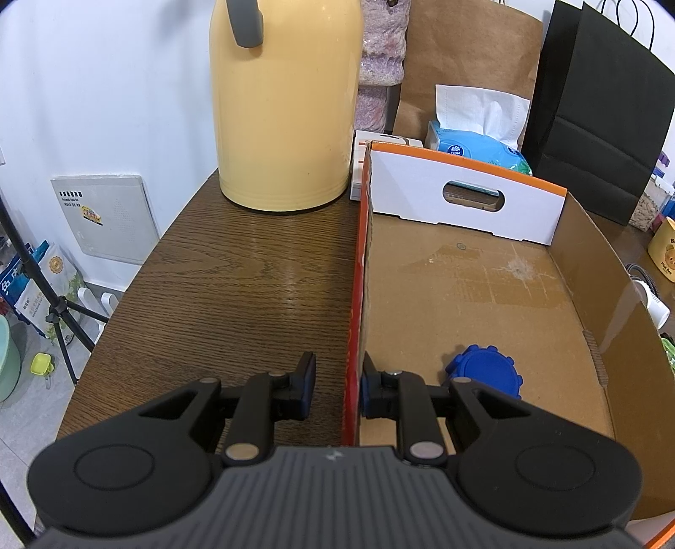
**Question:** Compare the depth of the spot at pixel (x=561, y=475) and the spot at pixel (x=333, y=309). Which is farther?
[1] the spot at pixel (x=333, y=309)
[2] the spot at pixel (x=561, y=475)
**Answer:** [1] the spot at pixel (x=333, y=309)

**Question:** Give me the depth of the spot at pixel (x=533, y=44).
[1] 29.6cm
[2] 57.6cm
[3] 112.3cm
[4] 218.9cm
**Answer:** [1] 29.6cm

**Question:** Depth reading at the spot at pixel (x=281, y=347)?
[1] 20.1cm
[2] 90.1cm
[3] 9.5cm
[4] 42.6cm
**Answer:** [1] 20.1cm

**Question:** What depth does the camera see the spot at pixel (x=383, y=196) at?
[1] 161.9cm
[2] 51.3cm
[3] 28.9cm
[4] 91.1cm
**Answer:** [3] 28.9cm

